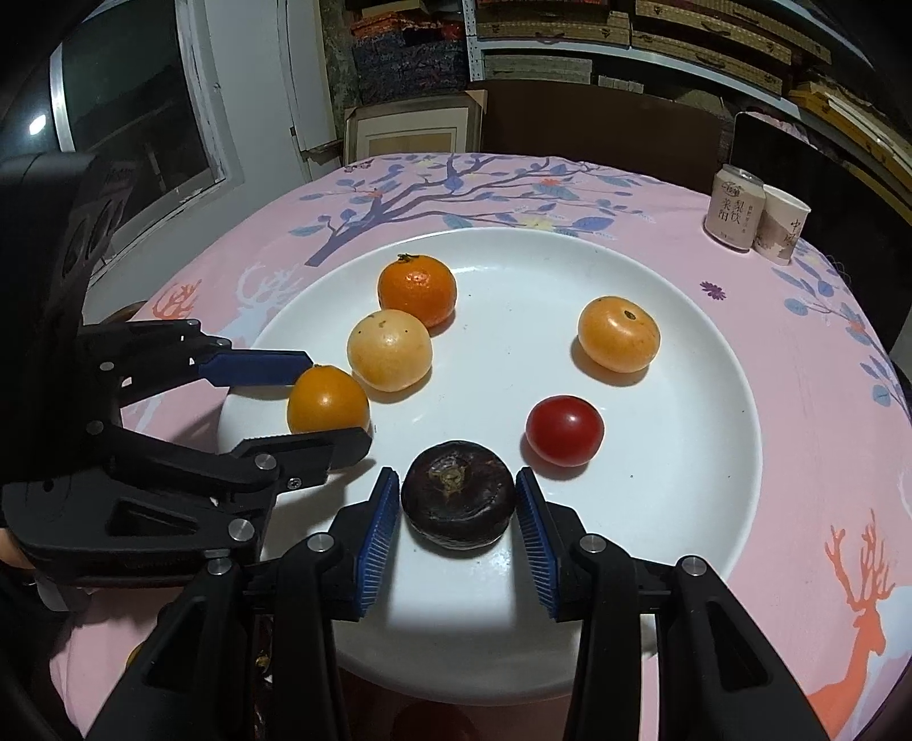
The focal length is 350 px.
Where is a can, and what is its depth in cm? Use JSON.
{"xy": [729, 209], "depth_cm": 25.8}
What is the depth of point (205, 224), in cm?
94.4
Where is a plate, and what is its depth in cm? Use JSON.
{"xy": [454, 628], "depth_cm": 10.3}
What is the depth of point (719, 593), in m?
0.052
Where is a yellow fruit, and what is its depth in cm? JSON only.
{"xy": [391, 353], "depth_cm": 15.9}
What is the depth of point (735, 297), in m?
0.227
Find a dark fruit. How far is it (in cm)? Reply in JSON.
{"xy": [457, 487], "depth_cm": 11.5}
